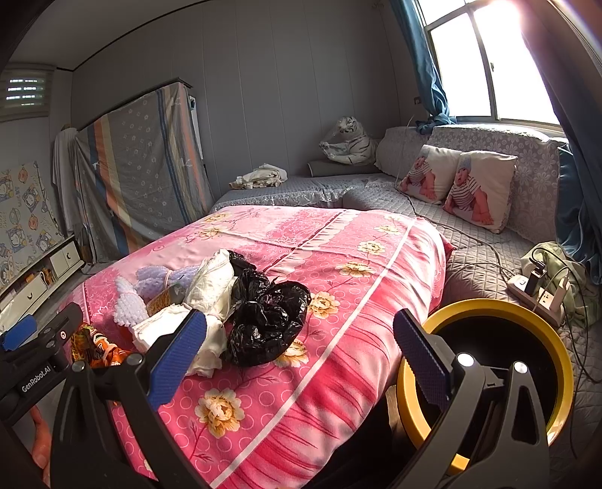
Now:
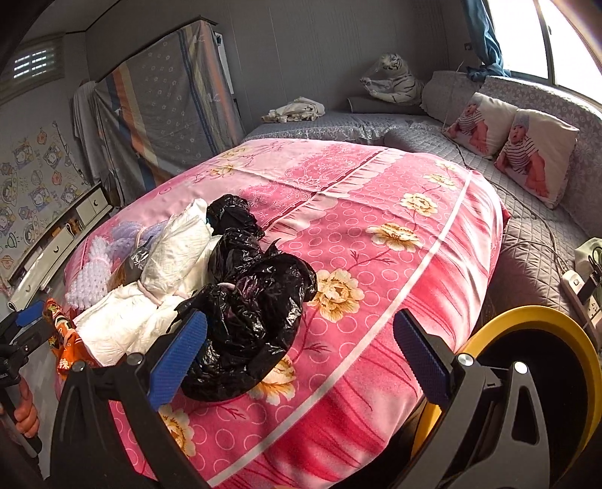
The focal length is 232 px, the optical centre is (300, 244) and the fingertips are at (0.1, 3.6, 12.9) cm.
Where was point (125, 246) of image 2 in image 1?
[154, 284]
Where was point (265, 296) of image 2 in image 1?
[283, 301]
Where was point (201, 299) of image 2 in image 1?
[241, 306]
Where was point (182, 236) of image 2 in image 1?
[217, 272]
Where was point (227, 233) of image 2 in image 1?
[246, 271]
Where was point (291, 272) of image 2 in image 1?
[295, 288]
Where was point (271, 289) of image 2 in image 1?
[285, 299]
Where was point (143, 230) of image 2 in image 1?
[170, 272]
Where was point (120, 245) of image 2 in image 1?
[149, 283]
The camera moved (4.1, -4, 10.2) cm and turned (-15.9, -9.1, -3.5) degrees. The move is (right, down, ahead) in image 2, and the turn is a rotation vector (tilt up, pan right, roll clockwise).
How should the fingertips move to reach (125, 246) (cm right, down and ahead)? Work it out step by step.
Match in image 1: (154, 284)
Lens distortion: too large to triangulate
Depth by eye ≈ 21.4 cm
Right of the camera ≈ -20.4 cm
Down from the camera ≈ 0.2 cm
Offset = (right, down, depth) - fingertips = (-20.4, 0.2, 21.4) - (0.1, 3.6, 12.9) = (-20.5, -3.4, 8.5) cm
Between the fingers? no
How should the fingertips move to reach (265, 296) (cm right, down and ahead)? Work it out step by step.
Match in image 1: (283, 301)
Lens distortion: small
With the camera's turn undone = (283, 301) rotated by (15.9, 9.1, 3.5) degrees = (319, 235)
Shift in y = 235 - 296 = -61 px
Pixels from centre = 235 - 244 = -9 px
Depth = (focal length × move down - pixels from centre × move ahead) / shift = (232 × (-4) - (-9) × 10.2) / (-61) = (-928 - (-91.8)) / (-61) = -836.2 / (-61) = 13.7 cm
Right of the camera = (x - centre x) × depth / focal length = (265 - 300) × 13.7 / 232 = -2.1 cm
Down from the camera = (y - centre y) × depth / focal length = (296 - 244) × 13.7 / 232 = 3.1 cm
Offset = (right, down, depth) - fingertips = (-2.1, 3.1, 13.7) - (0.1, 3.6, 12.9) = (-2.2, -0.5, 0.8) cm
Between the fingers? maybe
